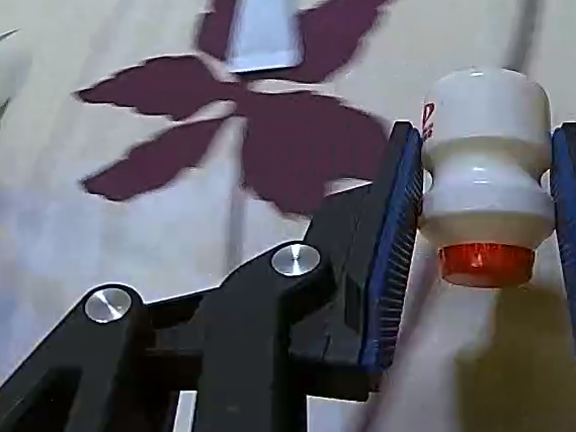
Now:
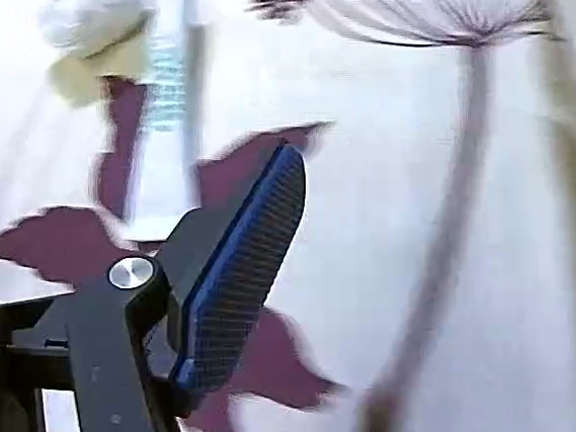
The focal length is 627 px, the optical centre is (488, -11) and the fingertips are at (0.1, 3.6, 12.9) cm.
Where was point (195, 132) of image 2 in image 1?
out of view
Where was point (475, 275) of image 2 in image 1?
[545, 86]
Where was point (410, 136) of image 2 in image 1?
out of view
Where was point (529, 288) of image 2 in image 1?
out of view
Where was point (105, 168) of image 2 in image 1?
[207, 24]
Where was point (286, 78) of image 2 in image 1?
out of view
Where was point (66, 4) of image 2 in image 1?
out of view
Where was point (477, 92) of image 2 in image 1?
out of view
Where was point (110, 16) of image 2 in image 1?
out of view
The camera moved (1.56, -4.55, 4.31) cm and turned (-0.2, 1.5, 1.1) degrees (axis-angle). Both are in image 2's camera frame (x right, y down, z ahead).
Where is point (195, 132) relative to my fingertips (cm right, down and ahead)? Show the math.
Same point in image 1: out of view, so can't triangulate
Depth by eye ≈ 18.4 cm
Right of the camera ≈ -9.5 cm
Down from the camera ≈ 4.7 cm
Offset = (right, down, depth) - fingertips = (-9.5, 4.7, 18.4) - (0.1, 3.6, 12.9) = (-9.6, 1.1, 5.5) cm
Would the fingertips close on that exact spot? no
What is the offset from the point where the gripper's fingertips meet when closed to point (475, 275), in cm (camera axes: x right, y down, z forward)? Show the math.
Same point in image 1: (545, 86)
Lens distortion: too large to triangulate
Depth by eye ≈ 14.4 cm
Right of the camera ≈ -0.3 cm
Down from the camera ≈ 7.1 cm
Offset = (right, down, depth) - fingertips = (-0.3, 7.1, 14.4) - (0.1, 3.6, 12.9) = (-0.4, 3.5, 1.5) cm
Would the fingertips close on that exact spot? no
